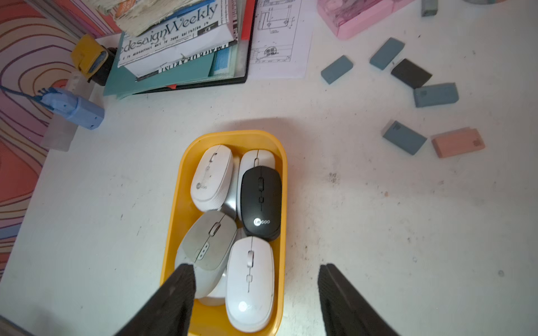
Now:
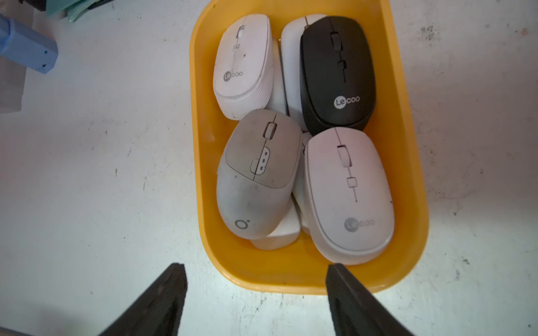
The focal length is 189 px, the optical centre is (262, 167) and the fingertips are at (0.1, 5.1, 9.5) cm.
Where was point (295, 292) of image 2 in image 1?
out of view
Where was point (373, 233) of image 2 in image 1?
[255, 315]
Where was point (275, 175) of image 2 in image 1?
[209, 261]
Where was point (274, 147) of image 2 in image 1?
[213, 242]
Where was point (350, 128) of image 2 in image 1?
[261, 239]
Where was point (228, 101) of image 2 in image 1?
[196, 201]
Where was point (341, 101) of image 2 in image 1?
[258, 221]
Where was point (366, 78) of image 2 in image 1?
[271, 212]
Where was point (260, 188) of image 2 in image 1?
[197, 268]
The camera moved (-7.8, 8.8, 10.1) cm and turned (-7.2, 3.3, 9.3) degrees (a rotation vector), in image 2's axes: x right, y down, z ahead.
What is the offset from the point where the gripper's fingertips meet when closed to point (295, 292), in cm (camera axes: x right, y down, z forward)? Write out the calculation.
In image 1: out of view, so can't triangulate
Estimated depth: about 14.3 cm
Right of the camera: about 2.5 cm
Down from the camera: about 8.8 cm
From the fingertips = (right, down, depth) - fingertips = (2.5, 8.8, 14.3) - (0.1, 5.1, 9.5) = (2.4, 3.7, 4.8) cm
Between the fingers? no
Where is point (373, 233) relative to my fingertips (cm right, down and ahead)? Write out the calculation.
In image 1: (255, 315)
Lens distortion: small
Without the rotation = (255, 315) rotated by (7.2, -3.3, -9.3) degrees = (265, 280)
Disparity in x = 265 - 373 = -108 px
Pixels from centre = 265 - 262 = 3 px
Depth = (focal length * move right - pixels from centre * move ahead) / disparity = (189 * (-7.8) - 3 * 10.1) / (-108) = (-1474.2 - 30.3) / (-108) = -1504.5 / (-108) = 13.9 cm
Right of the camera: about 8.2 cm
Down from the camera: about 4.6 cm
From the fingertips = (right, down, depth) - fingertips = (8.2, 4.6, 13.9) - (0.1, 5.1, 9.5) = (8.1, -0.5, 4.4) cm
Between the fingers? no
